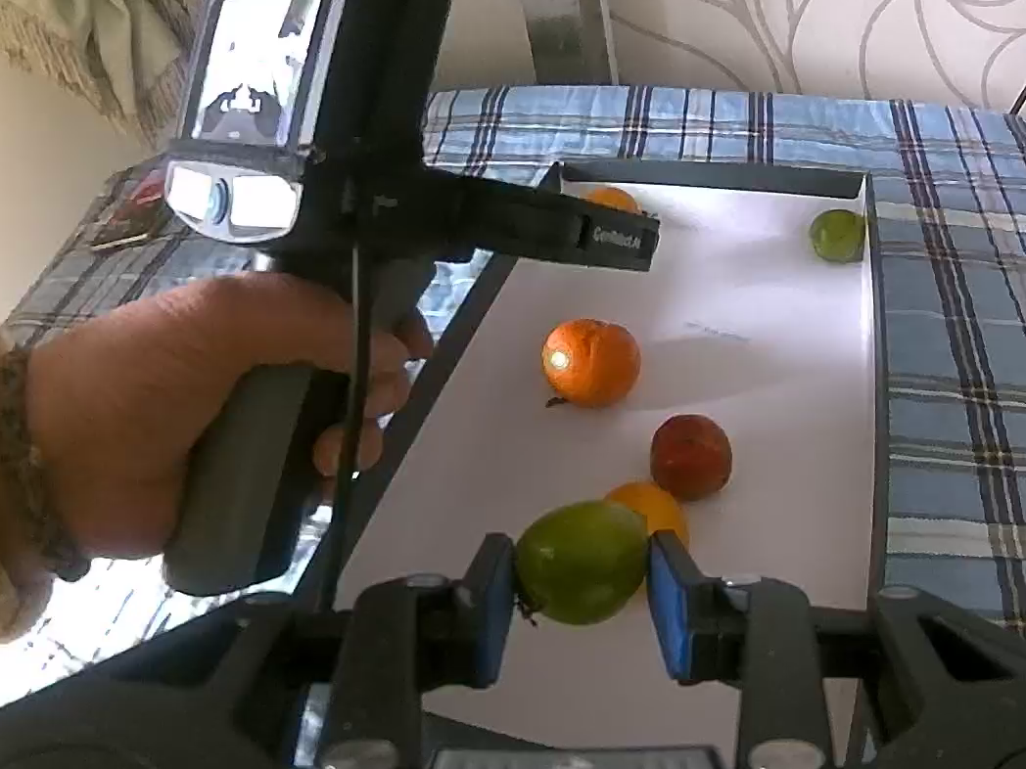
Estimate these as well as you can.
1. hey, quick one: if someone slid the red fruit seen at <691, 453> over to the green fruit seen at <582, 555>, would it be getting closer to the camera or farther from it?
Closer.
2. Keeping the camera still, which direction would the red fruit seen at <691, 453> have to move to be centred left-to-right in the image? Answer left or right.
Left.
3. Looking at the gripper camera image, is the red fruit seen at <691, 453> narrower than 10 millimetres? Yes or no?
No.
